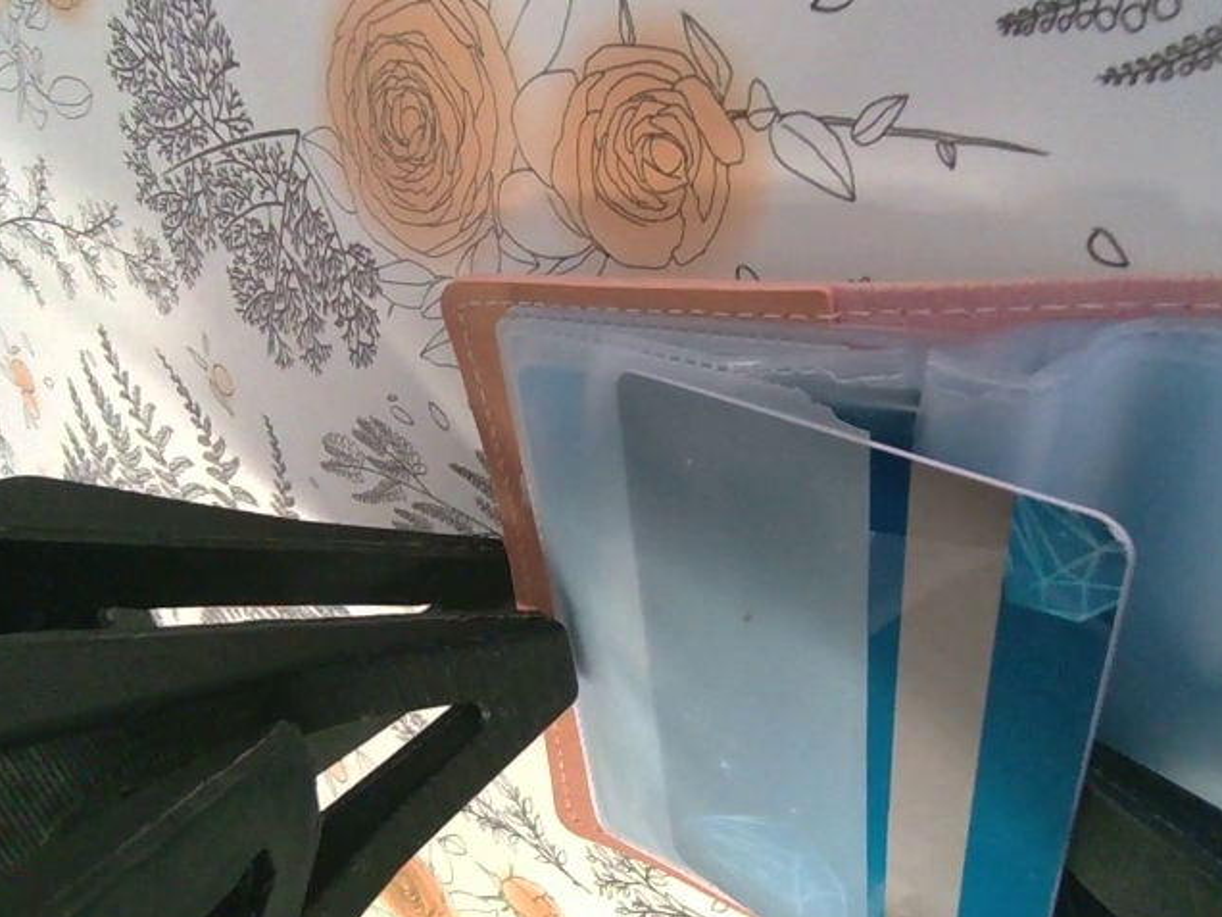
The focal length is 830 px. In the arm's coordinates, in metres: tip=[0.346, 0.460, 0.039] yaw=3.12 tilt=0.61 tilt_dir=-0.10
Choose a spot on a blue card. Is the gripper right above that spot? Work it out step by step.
Blue card: at (952, 714)
Going straight down, the gripper lands at: (741, 682)
Gap right in the image ≈ 0.027 m
Gap up in the image ≈ 0.010 m, after correcting for the viewing angle (in raw pixels, the point is below the landing spot)
Image right, in the arm's axes = (cos(yaw), sin(yaw)) = (cos(3.12), sin(3.12)) = (-1.000, 0.022)
Image up, in the arm's axes = (-sin(yaw), cos(yaw)) = (-0.022, -1.000)
Move = gap right × image right + gap up × image up = 0.027 × (-1.000, 0.022) + 0.010 × (-0.022, -1.000) = (-0.027, -0.009) m
Goal = tip + move = (0.346, 0.460) + (-0.027, -0.009) = (0.319, 0.451) m
Length of the move = √((-0.027)² + (-0.009)²) = 0.028 m
Lined up (within 0.02 m)? 0.028 ≥ 0.02, so no
